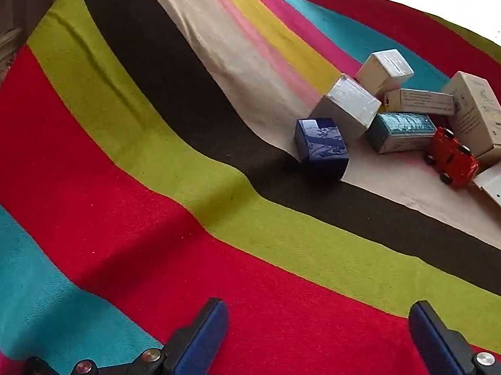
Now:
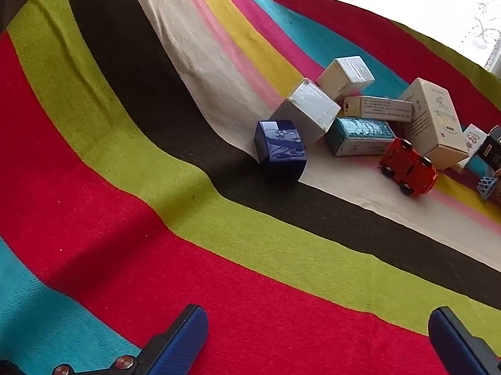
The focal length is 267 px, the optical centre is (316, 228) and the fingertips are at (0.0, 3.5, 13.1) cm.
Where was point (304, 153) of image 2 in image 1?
[346, 151]
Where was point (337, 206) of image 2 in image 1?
[381, 205]
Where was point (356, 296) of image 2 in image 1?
[399, 301]
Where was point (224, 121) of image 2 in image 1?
[262, 121]
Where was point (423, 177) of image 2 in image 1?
[462, 166]
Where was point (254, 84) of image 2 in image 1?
[291, 83]
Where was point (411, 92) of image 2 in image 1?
[454, 87]
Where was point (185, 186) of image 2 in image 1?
[222, 187]
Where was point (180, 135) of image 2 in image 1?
[216, 136]
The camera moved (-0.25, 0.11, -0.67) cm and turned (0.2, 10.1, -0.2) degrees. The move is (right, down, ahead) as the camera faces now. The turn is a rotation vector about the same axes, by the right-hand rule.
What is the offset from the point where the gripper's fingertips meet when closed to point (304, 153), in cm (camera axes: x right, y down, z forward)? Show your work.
Match in image 1: (346, 151)
Lens distortion: small
Corrected for the turn = (346, 151) rotated by (-0.2, -10.1, 0.2) degrees = (299, 152)
Shift in x = 299 - 304 = -5 px, too small to triangulate
Depth by eye ≈ 18.9 cm
Right of the camera = (x - centre x) × depth / focal length = (304 - 316) × 18.9 / 267 = -0.8 cm
Down from the camera = (y - centre y) × depth / focal length = (153 - 228) × 18.9 / 267 = -5.3 cm
Offset = (right, down, depth) - fingertips = (-0.8, -5.3, 18.9) - (0.0, 3.5, 13.1) = (-0.8, -8.8, 5.8) cm
Would the fingertips close on that exact spot? no
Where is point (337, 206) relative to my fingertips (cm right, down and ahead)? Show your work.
Match in image 1: (381, 205)
Lens distortion: small
Corrected for the turn = (381, 205) rotated by (-0.2, -10.1, 0.2) degrees = (333, 207)
Shift in x = 333 - 337 = -4 px, too small to triangulate
Depth by eye ≈ 19.5 cm
Right of the camera = (x - centre x) × depth / focal length = (337 - 316) × 19.5 / 267 = 1.5 cm
Down from the camera = (y - centre y) × depth / focal length = (206 - 228) × 19.5 / 267 = -1.6 cm
Offset = (right, down, depth) - fingertips = (1.5, -1.6, 19.5) - (0.0, 3.5, 13.1) = (1.5, -5.1, 6.4) cm
Would the fingertips close on that exact spot? no
